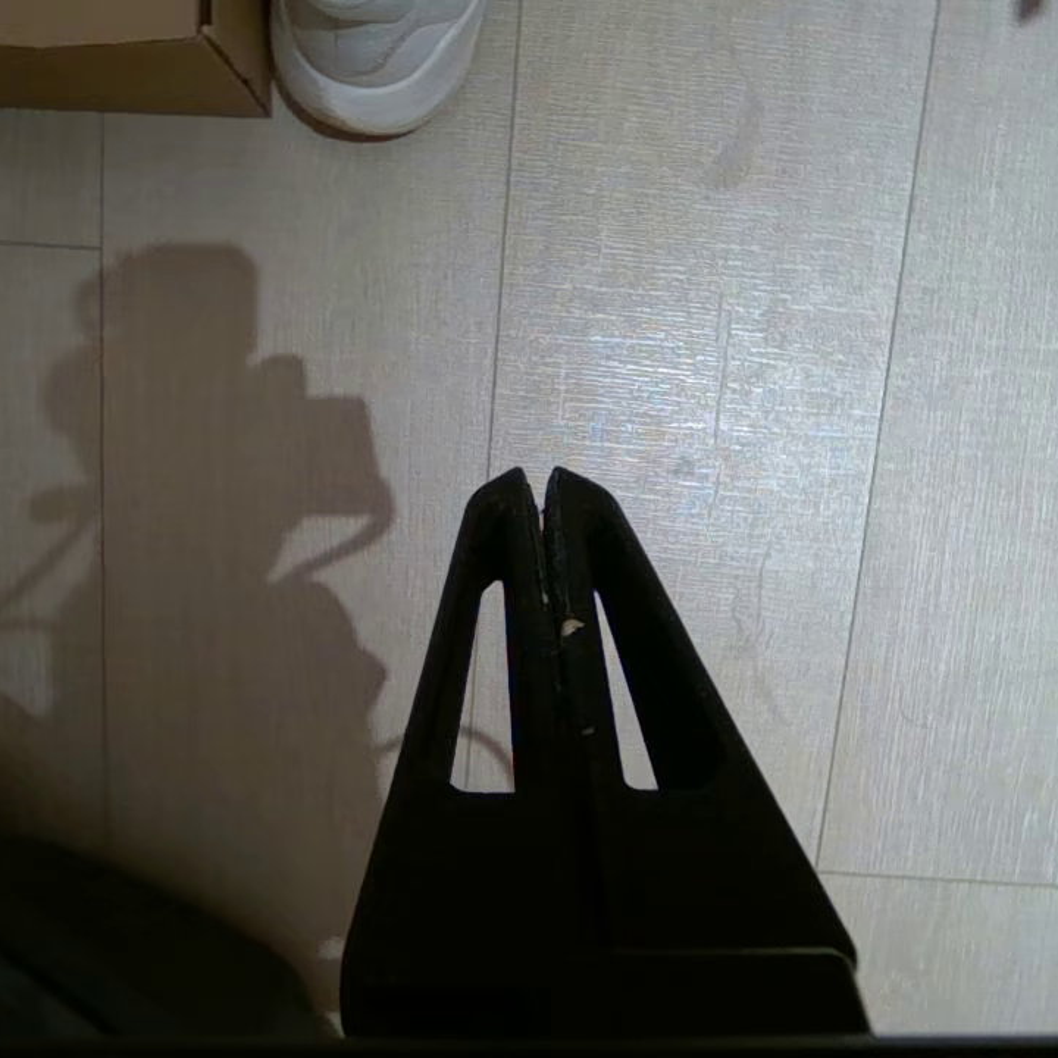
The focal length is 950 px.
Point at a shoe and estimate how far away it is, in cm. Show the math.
Pixel: (369, 53)
Edges: (276, 68), (468, 68)
Size in pixels = 468 - 276 = 192 px
Physical size ≈ 8.8 cm
Distance from the camera = focal length × physical size / size in pixels = 950 × 8.8 / 192 = 43.5 cm
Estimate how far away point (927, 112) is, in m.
0.452
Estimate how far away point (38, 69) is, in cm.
40.2
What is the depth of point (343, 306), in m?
0.474
